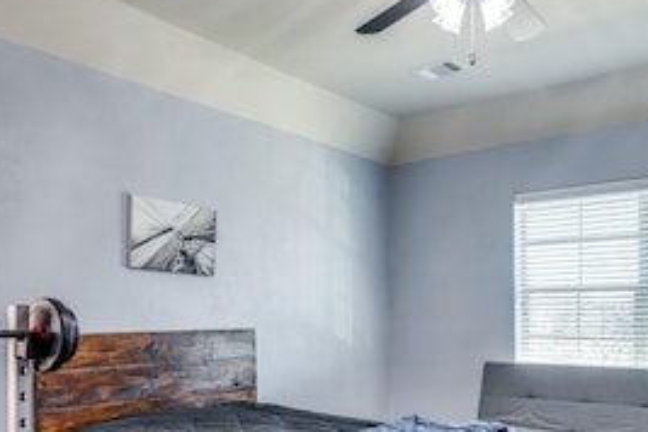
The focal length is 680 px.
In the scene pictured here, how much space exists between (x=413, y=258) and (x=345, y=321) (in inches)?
34.6

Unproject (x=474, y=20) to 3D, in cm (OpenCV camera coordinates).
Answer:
(83, -103, 395)

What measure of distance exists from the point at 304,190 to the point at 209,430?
239cm

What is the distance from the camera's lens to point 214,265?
15.2ft

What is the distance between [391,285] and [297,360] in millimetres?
1370

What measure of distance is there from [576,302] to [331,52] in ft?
8.43

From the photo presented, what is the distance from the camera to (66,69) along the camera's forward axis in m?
3.95

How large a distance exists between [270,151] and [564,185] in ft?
7.33

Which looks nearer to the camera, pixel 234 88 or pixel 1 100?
pixel 1 100

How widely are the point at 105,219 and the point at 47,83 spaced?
777 millimetres

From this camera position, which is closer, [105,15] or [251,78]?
[105,15]

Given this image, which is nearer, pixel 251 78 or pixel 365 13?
pixel 365 13

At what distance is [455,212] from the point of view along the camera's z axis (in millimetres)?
5811

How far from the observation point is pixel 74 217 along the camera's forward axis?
153 inches

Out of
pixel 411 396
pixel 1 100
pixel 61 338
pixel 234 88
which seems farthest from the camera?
pixel 411 396

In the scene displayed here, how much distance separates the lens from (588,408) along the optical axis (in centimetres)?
454

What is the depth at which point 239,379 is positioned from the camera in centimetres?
462

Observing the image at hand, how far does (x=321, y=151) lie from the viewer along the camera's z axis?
5.59m

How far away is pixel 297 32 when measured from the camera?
429cm

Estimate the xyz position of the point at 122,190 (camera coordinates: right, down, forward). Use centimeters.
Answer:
(-120, -12, 416)

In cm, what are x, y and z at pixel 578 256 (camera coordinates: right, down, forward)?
(193, 33, 514)

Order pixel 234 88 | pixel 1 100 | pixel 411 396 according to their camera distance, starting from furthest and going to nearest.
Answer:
pixel 411 396 → pixel 234 88 → pixel 1 100

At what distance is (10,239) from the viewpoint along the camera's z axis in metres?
3.55
